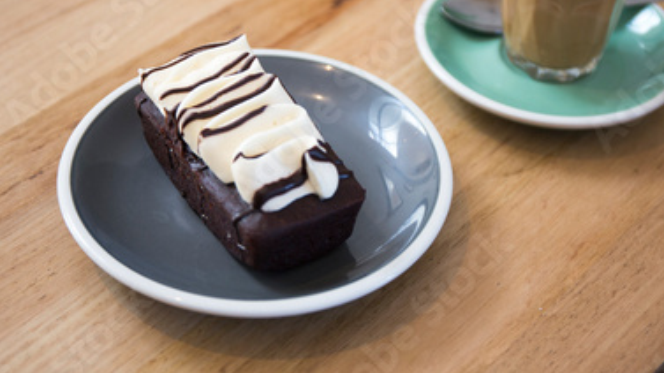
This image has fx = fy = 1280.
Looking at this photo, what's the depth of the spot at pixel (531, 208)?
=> The depth is 57 cm.
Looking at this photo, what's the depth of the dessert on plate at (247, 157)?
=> The depth is 50 cm.
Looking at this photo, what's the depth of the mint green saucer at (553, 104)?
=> The depth is 61 cm.
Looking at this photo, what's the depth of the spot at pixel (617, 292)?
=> The depth is 53 cm.
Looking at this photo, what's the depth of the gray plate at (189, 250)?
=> The depth is 52 cm.
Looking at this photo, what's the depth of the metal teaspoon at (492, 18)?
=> The depth is 66 cm.
